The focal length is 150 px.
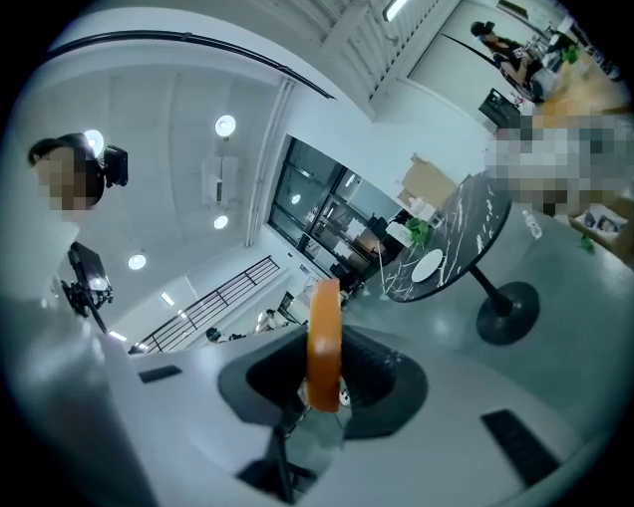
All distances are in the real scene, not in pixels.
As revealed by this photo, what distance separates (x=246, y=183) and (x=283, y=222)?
193.2 centimetres

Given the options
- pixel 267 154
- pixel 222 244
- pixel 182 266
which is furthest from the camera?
pixel 222 244

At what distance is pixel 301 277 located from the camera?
18.832 ft

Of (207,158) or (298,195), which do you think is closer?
(207,158)

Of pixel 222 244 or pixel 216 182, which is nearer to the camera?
pixel 216 182

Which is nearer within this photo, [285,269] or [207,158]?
[207,158]

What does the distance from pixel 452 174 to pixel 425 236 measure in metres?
2.881

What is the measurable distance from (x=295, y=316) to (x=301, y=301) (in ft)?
4.127

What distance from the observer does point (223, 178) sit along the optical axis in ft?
12.899

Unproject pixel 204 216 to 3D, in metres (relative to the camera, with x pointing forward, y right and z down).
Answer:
(4.428, -3.825, -1.250)

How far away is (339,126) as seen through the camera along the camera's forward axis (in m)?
2.919

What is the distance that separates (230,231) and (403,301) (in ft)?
21.318

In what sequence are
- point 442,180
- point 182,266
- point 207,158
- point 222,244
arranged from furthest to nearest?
point 222,244, point 182,266, point 207,158, point 442,180

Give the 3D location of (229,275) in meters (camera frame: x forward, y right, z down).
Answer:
(5.218, -3.271, 0.821)

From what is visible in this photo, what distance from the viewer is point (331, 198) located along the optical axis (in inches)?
167.90

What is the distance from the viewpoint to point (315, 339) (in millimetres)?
87

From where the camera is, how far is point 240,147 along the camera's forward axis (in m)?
3.862

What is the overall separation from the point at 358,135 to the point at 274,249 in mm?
4792

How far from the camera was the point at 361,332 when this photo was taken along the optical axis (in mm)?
83

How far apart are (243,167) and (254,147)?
0.785 meters

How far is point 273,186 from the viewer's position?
4882 millimetres

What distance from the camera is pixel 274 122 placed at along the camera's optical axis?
3336mm

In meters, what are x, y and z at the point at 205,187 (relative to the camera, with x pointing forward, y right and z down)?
(3.739, -3.324, -1.954)
